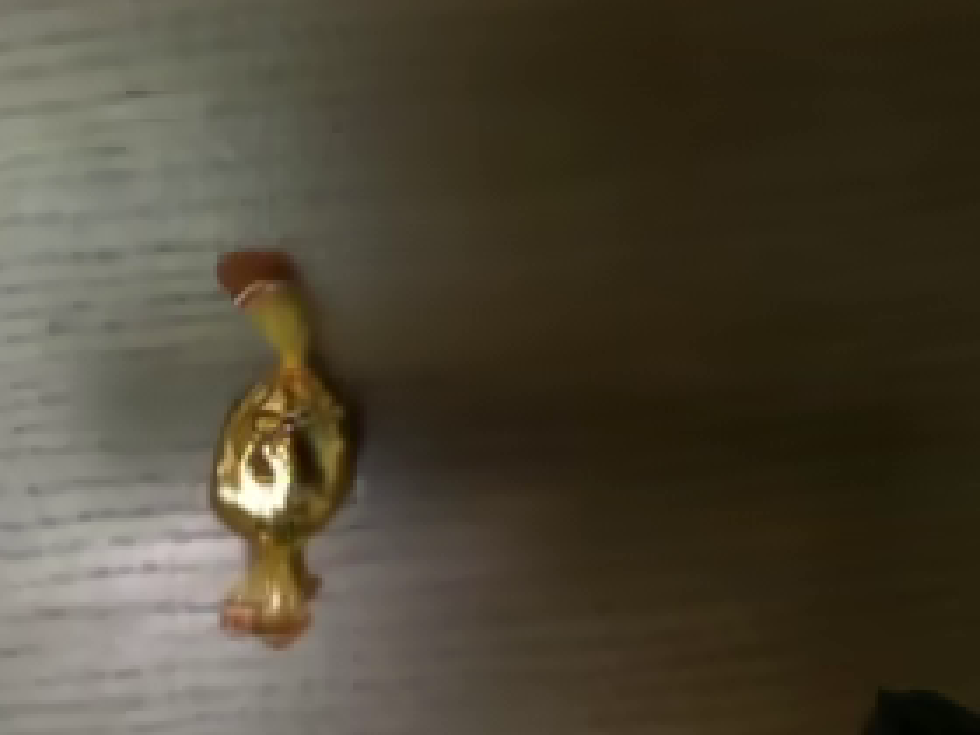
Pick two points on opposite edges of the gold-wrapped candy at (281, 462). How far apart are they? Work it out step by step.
Physical size ≈ 6.2 cm
Opposite edges: (276, 645), (288, 264)
Size in pixels = √((288 - 276)² + (645 - 264)²) = 381 px
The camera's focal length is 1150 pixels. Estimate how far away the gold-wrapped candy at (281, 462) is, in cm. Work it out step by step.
Distance = focal length × physical size / size in pixels = 1150 × 6.2 / 381 = 18.7 cm
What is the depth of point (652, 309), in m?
0.184
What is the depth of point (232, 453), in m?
0.172
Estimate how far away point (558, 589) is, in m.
0.190
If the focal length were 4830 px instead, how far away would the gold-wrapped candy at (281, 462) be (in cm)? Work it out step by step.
Distance = focal length × physical size / size in pixels = 4830 × 6.2 / 381 = 78.6 cm
